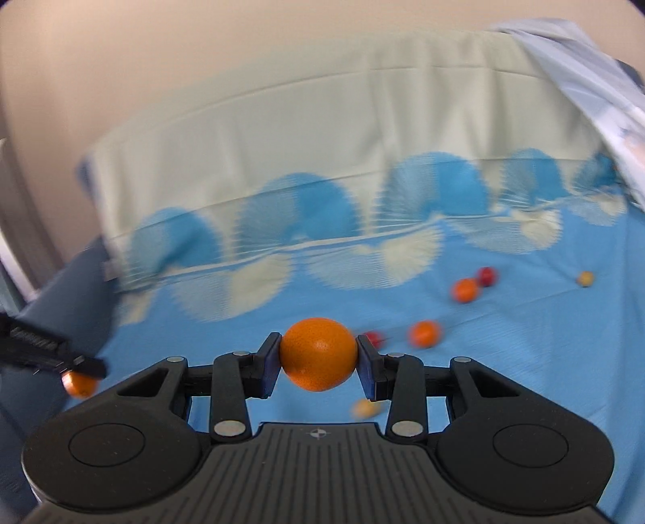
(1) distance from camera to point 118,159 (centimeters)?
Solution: 55.2
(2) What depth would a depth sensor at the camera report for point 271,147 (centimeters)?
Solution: 55.8
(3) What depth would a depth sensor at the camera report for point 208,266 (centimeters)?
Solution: 60.7
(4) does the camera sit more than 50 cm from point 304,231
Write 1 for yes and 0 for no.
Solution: 1
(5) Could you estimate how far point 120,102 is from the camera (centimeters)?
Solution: 59.4
